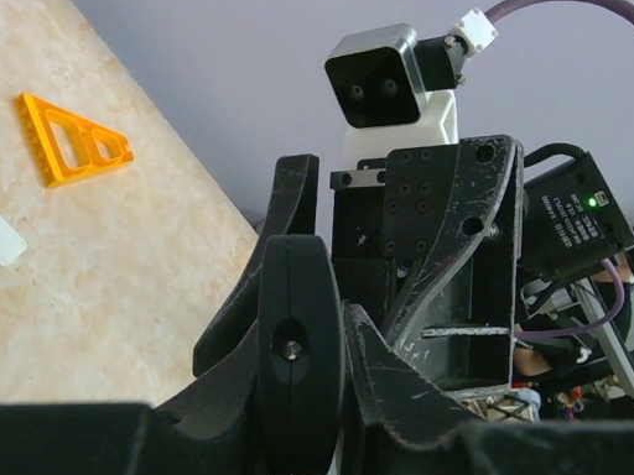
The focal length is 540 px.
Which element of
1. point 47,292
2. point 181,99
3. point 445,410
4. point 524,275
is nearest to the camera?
point 445,410

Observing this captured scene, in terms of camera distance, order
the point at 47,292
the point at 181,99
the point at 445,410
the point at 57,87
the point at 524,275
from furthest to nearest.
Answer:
the point at 181,99 → the point at 57,87 → the point at 47,292 → the point at 524,275 → the point at 445,410

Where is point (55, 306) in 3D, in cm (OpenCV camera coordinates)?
(-22.7, 5.9, 45.9)

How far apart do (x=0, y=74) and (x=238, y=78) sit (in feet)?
1.042

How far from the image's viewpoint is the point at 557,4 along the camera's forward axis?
669mm

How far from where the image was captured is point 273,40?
2.383 ft

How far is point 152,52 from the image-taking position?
2.457ft

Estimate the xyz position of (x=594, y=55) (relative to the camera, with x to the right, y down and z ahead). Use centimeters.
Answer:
(36.2, -23.8, 69.8)

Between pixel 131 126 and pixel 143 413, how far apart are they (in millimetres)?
683

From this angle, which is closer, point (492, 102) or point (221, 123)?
point (492, 102)

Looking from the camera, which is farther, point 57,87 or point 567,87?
point 567,87

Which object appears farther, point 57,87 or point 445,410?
point 57,87

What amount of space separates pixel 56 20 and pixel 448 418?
701mm

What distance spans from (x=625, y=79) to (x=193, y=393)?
795 mm

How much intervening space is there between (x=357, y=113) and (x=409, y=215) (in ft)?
0.204

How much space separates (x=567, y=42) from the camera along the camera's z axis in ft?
2.274

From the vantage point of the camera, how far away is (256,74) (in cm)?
75.4

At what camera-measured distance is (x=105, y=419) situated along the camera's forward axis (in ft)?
0.114

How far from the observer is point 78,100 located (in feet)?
1.978

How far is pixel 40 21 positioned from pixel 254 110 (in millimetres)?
292

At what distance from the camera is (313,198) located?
26.1cm

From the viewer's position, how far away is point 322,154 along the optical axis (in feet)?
2.667

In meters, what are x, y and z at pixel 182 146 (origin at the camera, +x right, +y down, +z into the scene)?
(-0.189, -0.128, 0.752)
